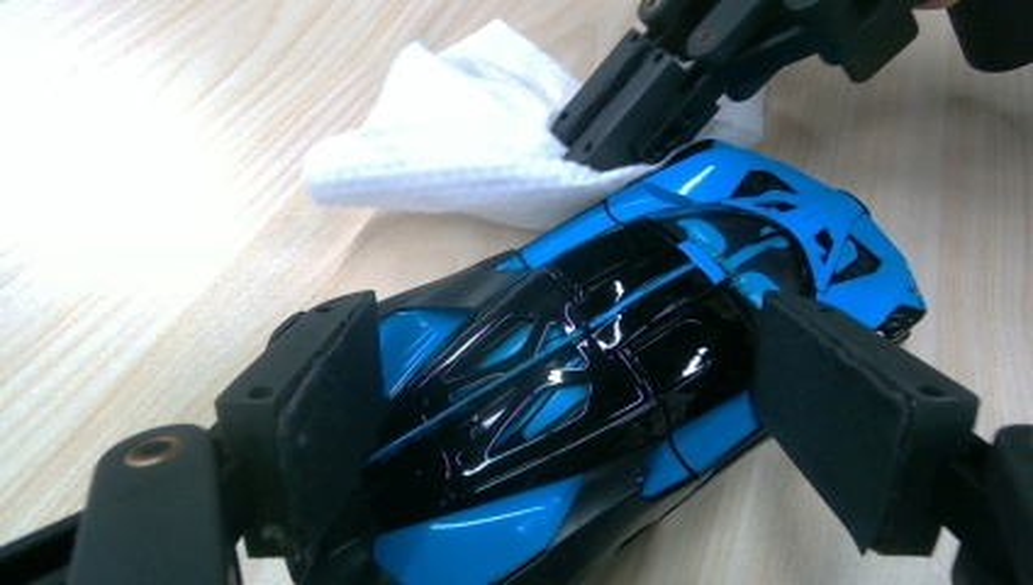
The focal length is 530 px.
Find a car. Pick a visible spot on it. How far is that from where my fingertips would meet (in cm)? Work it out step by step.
Where the fingertips would meet: at (562, 328), depth ≈ 11.4 cm
Car: at (568, 354), depth ≈ 9.3 cm
Forward = object depth - fingertip depth = 9.3 - 11.4 = -2.1 cm
Right of the fingertips ≈ 0.0 cm
Down from the fingertips ≈ 0.3 cm
Straight-line distance = √(forward² + right² + down²) = √((-2.1)² + 0.0² + 0.3²) = 2.1 cm
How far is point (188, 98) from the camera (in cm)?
18.9
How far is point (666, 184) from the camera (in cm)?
12.4
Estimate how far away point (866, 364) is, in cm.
6.1
